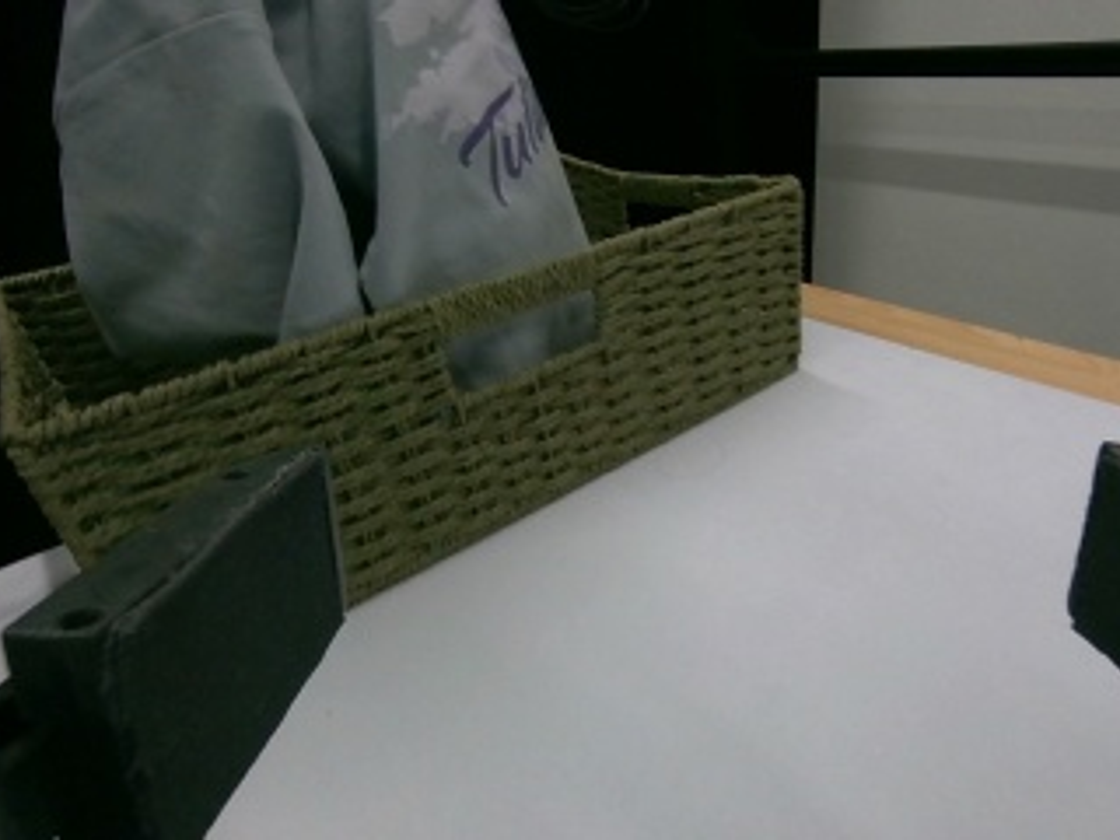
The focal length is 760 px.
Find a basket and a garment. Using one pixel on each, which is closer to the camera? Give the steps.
Basket: at (649, 330), depth: about 39.3 cm
Garment: at (299, 159), depth: about 28.8 cm
Compare the depths: 28.8 < 39.3
Answer: garment
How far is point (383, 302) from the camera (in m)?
0.309
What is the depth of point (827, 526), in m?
0.345
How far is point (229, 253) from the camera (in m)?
0.297
